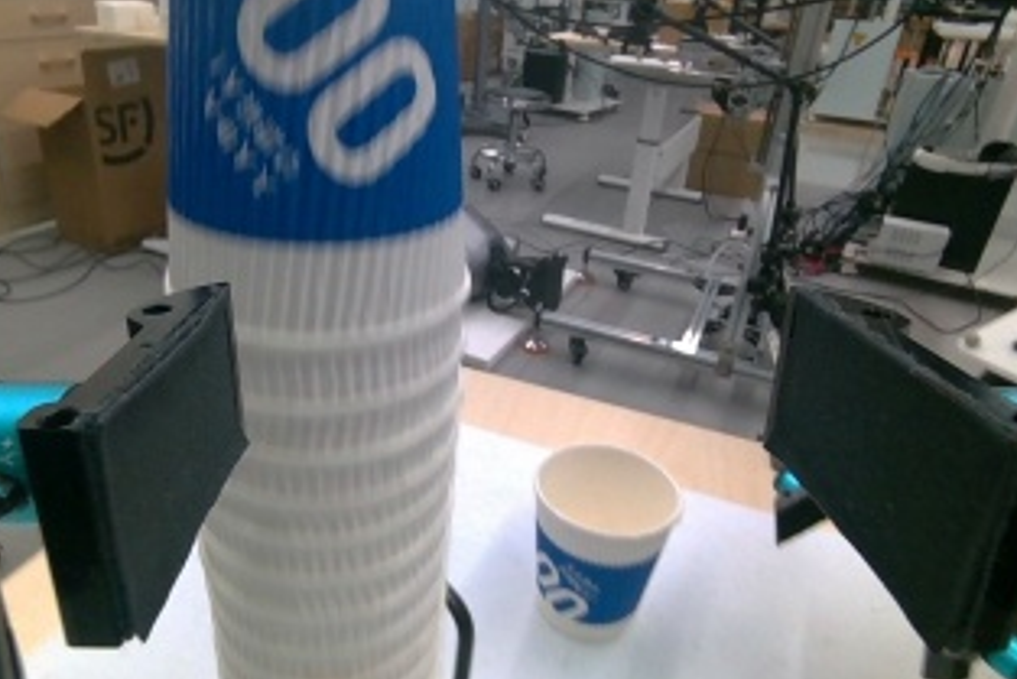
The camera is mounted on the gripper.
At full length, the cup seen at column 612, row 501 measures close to 10.7 centimetres.
